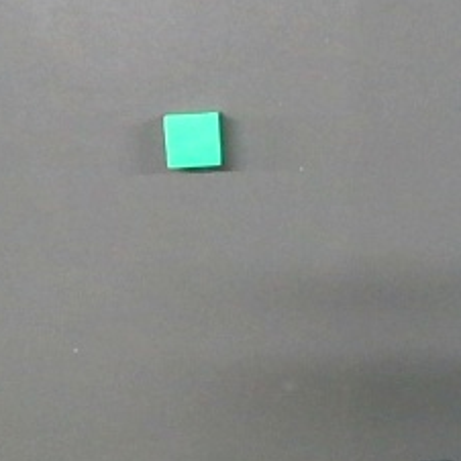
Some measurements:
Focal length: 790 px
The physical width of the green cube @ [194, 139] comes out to 4 cm.
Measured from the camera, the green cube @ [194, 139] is 54 cm away.
